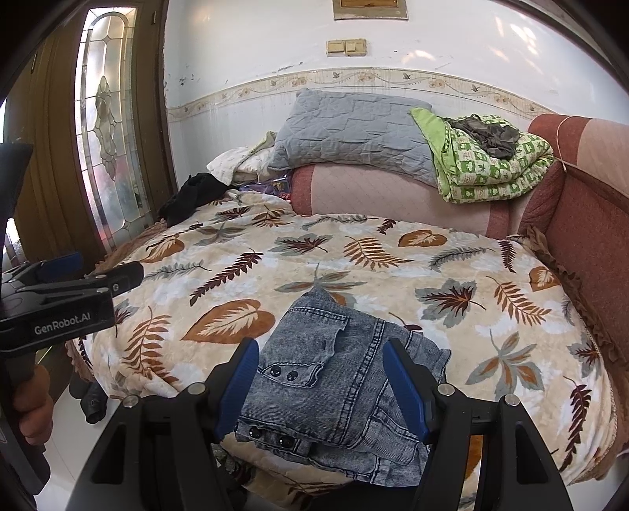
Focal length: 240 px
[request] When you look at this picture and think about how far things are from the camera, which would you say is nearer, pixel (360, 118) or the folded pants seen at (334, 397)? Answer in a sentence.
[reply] In the depth comparison of pixel (360, 118) and the folded pants seen at (334, 397), the closer one is the folded pants seen at (334, 397).
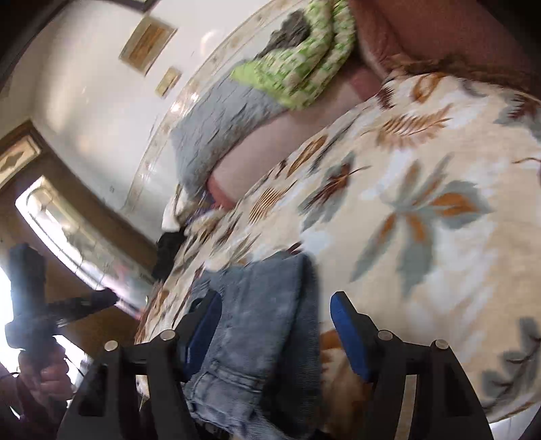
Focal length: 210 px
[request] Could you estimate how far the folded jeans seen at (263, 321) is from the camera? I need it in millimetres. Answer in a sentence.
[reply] The camera's distance to the folded jeans seen at (263, 321) comes out to 181 mm.
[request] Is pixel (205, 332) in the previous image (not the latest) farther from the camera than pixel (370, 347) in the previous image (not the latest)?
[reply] Yes.
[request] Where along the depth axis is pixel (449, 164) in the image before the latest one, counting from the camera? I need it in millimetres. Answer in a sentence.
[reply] The distance between the lens and pixel (449, 164) in the image before the latest one is 559 mm.
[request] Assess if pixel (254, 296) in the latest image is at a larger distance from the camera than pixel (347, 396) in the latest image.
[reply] Yes.
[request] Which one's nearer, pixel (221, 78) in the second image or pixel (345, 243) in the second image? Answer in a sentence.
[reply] Looking at pixel (221, 78) in the second image and pixel (345, 243) in the second image, the camera sits closer to pixel (345, 243) in the second image.
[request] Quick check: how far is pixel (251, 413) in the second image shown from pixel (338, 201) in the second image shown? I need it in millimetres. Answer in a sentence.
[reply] Pixel (251, 413) in the second image shown and pixel (338, 201) in the second image shown sit about 283 mm from each other.
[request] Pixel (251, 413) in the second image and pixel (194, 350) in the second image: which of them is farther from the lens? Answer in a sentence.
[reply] Seen from the camera, of pixel (251, 413) in the second image and pixel (194, 350) in the second image the further one is pixel (251, 413) in the second image.
